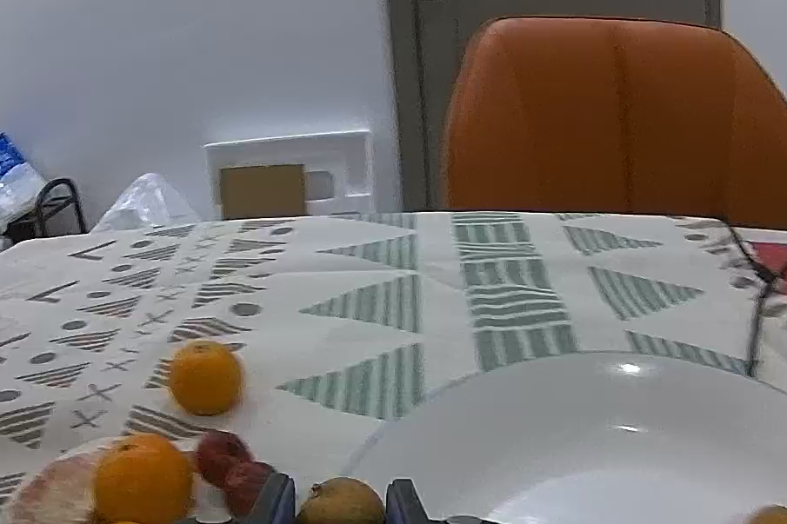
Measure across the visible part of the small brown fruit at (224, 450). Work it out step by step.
Real size ≈ 2.3 cm
Opposite edges: (200, 474), (238, 437)
Apparent size = √((238 - 200)² + (474 - 437)²) = 53 px
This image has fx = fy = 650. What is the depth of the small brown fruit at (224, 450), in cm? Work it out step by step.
Distance from the camera = focal length · real size / apparent size = 650 · 2.3 / 53 = 28.2 cm
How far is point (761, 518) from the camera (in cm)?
18.5
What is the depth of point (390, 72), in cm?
158.1
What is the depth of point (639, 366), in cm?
25.4
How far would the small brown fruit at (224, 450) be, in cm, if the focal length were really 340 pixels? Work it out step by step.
Distance from the camera = focal length · real size / apparent size = 340 · 2.3 / 53 = 14.8 cm
